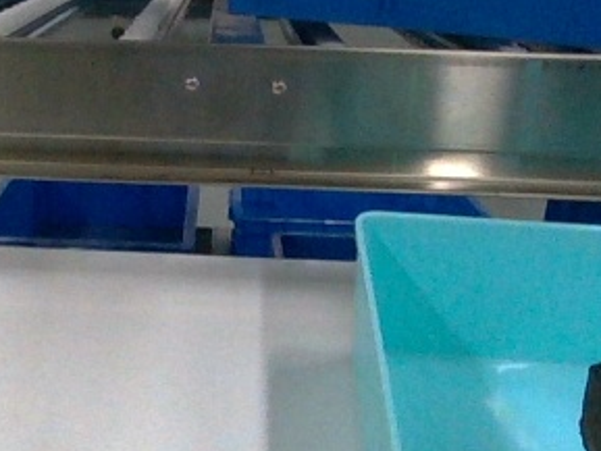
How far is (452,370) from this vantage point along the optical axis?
53.9cm

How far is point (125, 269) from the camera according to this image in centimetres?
61.1

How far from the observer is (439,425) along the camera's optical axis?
0.498 metres

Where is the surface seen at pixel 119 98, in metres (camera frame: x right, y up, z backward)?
(-0.123, 0.085, -0.555)

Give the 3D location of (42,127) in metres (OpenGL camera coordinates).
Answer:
(-0.177, 0.067, -0.558)

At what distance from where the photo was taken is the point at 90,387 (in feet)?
1.634

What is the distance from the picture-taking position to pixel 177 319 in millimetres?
564

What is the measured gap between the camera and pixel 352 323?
57.4 cm

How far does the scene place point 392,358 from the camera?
21.32 inches

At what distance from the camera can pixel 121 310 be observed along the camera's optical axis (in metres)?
0.567

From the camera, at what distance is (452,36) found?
74.0 cm

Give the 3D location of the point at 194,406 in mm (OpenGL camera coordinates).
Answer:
(-63, -106, -491)
